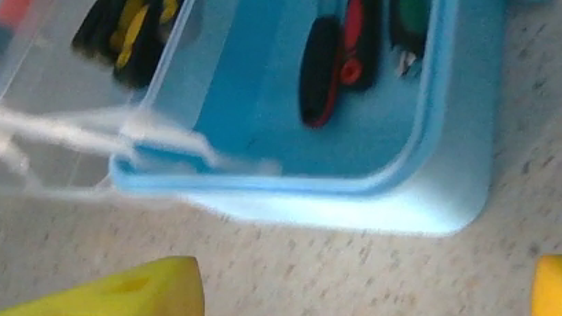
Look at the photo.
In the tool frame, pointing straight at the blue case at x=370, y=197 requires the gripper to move down.
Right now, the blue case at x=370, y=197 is 6.3 cm from the gripper tips.
